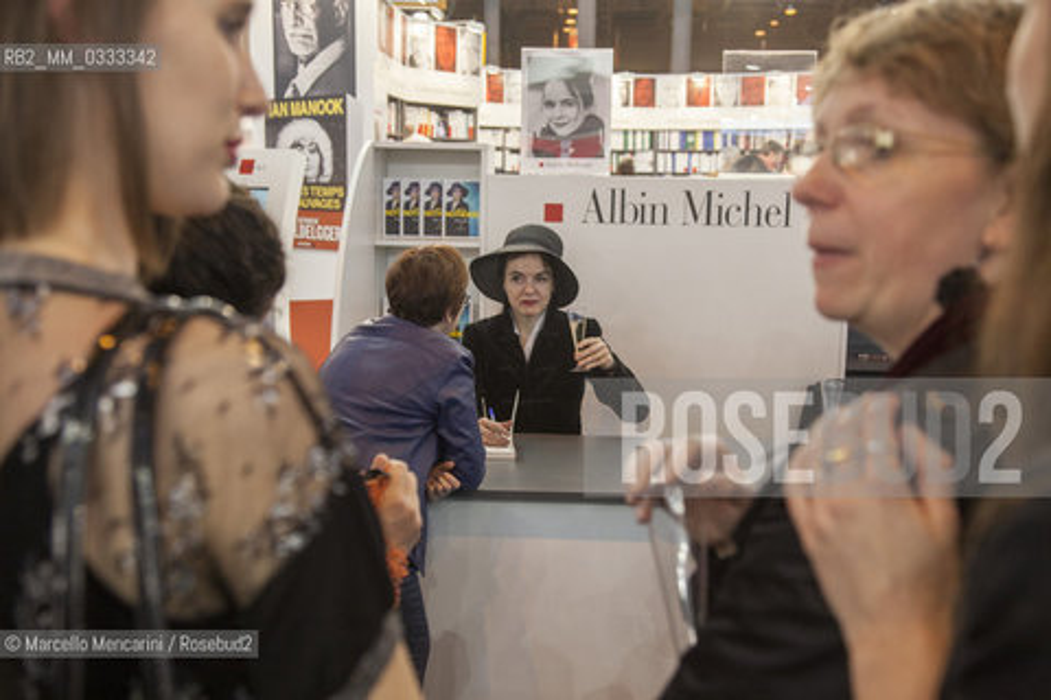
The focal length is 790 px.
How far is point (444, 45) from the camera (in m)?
6.20
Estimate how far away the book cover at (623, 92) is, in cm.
900.0
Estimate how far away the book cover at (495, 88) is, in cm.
900.0
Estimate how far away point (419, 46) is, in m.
5.98
